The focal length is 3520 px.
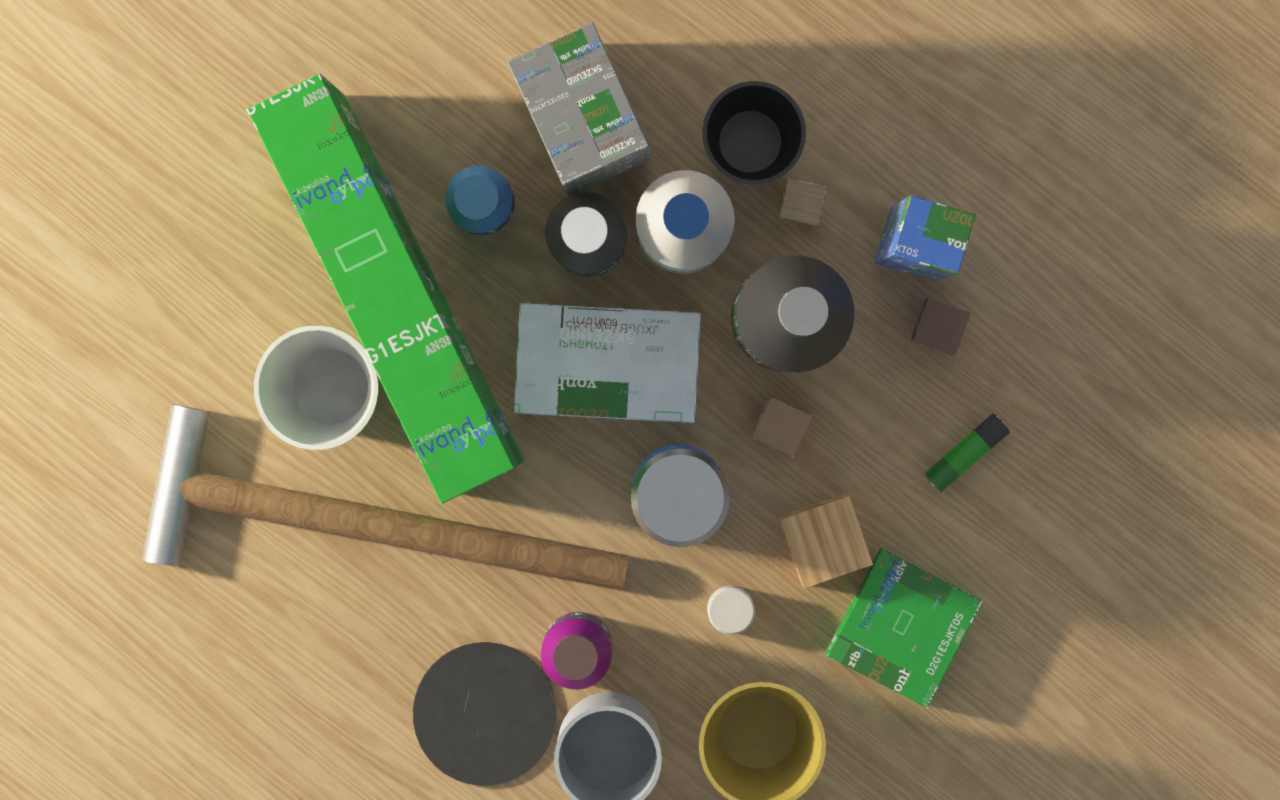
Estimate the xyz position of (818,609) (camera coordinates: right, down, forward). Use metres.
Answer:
(0.125, 0.147, 2.470)

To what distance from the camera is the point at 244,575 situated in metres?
2.47

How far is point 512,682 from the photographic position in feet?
8.10

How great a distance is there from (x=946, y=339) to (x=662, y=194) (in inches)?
9.73

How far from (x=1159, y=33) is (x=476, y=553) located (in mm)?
600

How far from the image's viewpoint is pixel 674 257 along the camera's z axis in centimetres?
233.0

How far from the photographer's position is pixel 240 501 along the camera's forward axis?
2.44 meters

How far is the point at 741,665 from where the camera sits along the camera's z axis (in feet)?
8.11

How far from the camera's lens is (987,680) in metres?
2.47

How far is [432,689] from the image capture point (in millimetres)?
2468

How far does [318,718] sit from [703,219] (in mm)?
471

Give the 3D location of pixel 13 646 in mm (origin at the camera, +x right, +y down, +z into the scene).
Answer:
(-440, 173, 2472)

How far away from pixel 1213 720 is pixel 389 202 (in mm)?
683

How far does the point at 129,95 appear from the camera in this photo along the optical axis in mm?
2468
